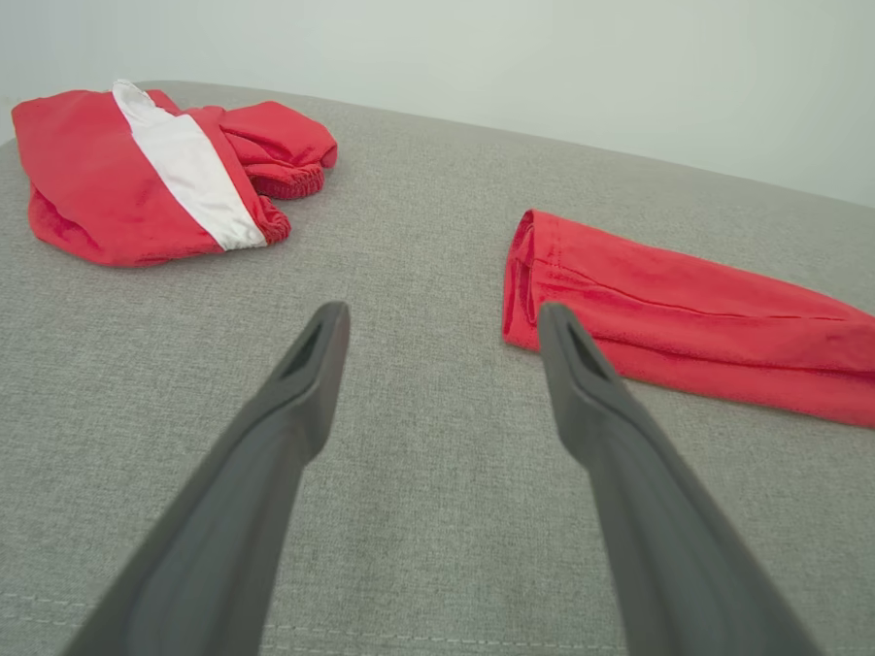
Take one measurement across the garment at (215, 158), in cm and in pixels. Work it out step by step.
Actual size: about 18.6 cm
Endpoints: (31, 189), (330, 140)
Size in pixels = sqrt((330 - 31)^2 + (189 - 140)^2) = 303 px
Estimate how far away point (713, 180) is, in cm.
49.2
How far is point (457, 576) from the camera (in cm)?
20.0
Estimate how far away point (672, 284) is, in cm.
29.6
